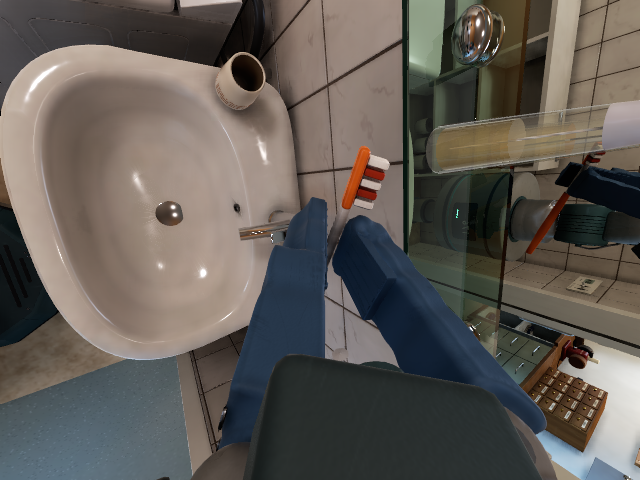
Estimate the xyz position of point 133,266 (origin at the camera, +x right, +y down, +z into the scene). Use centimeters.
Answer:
(-42.1, 6.0, 57.3)

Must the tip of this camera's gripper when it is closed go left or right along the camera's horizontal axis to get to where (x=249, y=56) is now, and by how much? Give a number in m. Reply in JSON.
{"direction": "left", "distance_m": 0.122}

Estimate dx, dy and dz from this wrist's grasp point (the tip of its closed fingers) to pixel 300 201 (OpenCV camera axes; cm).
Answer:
(-5.0, -8.9, 49.9)

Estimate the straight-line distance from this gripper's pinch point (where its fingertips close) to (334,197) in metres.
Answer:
0.383

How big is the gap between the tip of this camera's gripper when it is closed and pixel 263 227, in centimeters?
36.5

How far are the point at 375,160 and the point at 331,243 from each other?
48 millimetres

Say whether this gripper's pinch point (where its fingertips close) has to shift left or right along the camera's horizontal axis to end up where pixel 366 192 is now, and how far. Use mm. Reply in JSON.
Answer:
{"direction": "right", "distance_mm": 22}

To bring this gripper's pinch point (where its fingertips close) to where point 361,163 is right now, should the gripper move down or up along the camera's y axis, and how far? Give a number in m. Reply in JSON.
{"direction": "up", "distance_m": 0.025}

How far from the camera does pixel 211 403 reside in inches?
31.64

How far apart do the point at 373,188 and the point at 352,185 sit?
1.0cm

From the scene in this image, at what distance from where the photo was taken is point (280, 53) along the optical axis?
0.585m

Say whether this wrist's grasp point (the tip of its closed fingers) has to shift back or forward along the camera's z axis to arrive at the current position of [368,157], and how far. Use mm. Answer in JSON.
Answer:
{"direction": "back", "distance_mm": 36}

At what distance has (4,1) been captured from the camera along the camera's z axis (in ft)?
1.346

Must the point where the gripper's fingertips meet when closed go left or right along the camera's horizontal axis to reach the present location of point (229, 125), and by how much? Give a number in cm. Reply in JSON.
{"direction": "left", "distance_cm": 18.8}

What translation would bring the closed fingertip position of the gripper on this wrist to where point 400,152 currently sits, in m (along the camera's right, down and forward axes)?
(0.115, -0.117, 0.216)

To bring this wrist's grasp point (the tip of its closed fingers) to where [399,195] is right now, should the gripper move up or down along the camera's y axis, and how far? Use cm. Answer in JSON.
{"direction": "up", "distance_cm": 5.8}

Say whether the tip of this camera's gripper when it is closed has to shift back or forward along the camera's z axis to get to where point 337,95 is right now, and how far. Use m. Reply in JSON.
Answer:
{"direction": "forward", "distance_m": 0.303}

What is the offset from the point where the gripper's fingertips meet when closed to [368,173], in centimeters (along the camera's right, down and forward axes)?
(2.2, -2.2, -3.3)

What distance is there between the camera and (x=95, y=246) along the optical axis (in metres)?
0.502
